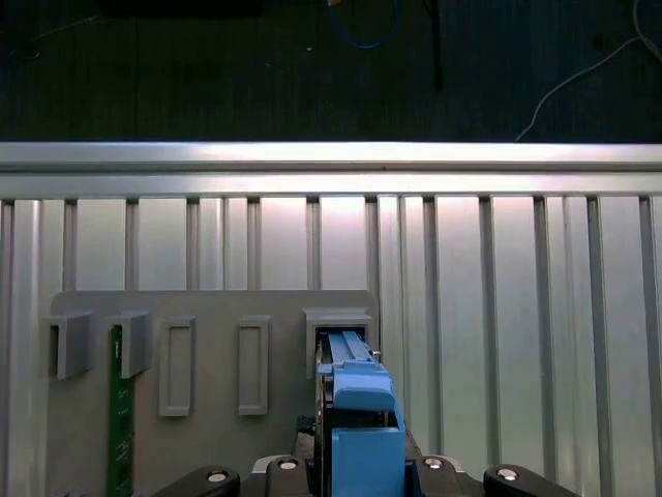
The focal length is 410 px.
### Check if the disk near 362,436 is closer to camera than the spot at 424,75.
yes

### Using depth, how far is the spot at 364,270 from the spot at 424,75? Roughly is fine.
approx 103cm

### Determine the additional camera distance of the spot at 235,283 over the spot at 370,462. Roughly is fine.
Depth difference is 16cm.

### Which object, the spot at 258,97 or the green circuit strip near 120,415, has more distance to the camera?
It's the spot at 258,97.

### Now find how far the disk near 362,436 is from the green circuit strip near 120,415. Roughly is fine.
About 19cm, straight-line.

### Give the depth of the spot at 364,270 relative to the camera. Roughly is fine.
Around 28cm.

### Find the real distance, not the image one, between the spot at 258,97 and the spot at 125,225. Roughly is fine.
They're about 93cm apart.

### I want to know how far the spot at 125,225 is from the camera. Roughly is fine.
The depth is 27cm.

